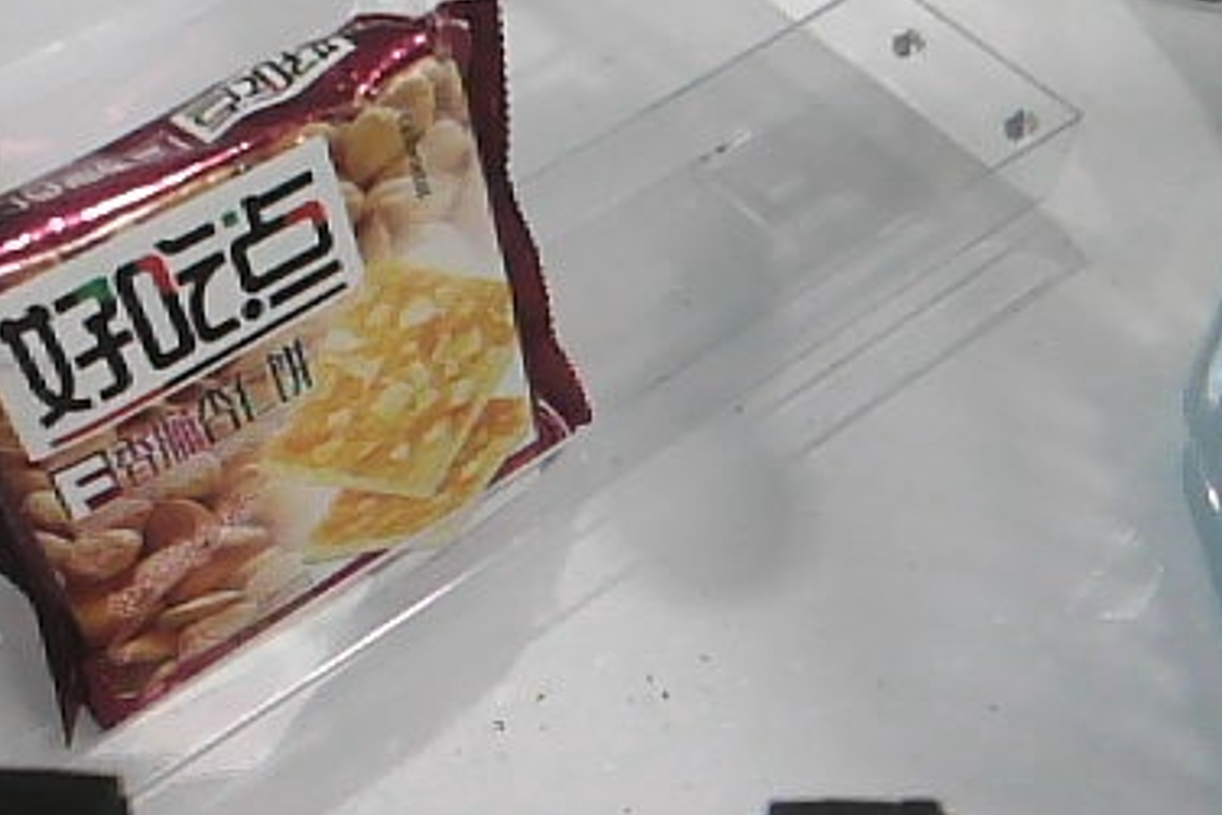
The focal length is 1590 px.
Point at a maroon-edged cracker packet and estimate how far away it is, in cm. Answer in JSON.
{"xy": [235, 355], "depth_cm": 32.5}
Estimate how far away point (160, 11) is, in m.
0.519
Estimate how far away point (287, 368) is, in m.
0.336
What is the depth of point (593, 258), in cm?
46.3
